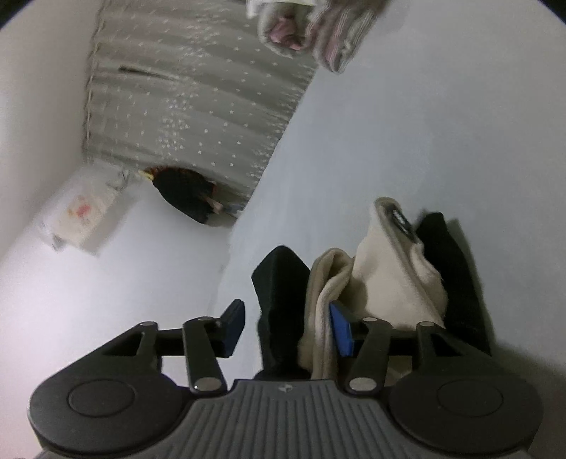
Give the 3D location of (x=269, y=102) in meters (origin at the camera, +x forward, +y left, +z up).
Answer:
(2.084, 0.139, 1.250)

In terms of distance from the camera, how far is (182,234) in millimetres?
2535

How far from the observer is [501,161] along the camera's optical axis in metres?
0.097

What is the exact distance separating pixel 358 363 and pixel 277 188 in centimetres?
71.0

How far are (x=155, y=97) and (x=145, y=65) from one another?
35.7 centimetres

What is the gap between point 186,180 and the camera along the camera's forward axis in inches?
99.60

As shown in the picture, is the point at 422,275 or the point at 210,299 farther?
the point at 210,299

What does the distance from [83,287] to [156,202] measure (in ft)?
4.086

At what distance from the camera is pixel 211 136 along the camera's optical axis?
233.1cm

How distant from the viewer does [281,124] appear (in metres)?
2.220

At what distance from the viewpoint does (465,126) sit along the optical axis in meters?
0.129

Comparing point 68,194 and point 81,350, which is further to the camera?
point 68,194

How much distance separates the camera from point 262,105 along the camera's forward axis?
210.0 centimetres

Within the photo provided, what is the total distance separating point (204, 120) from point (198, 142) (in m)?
0.251

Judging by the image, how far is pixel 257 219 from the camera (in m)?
0.920

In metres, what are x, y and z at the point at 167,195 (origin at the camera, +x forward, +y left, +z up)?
(2.563, 1.239, 0.520)

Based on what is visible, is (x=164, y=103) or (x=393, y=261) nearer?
(x=393, y=261)

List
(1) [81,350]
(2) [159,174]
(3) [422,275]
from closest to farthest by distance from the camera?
(3) [422,275] < (1) [81,350] < (2) [159,174]

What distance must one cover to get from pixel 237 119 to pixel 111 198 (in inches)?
59.37

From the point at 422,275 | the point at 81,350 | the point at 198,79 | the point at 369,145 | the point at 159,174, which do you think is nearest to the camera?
the point at 422,275

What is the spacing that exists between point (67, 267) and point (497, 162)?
8.535 feet

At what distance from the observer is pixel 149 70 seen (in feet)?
5.980

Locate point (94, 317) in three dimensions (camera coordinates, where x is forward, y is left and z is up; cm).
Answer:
(164.1, 150.9, -58.2)
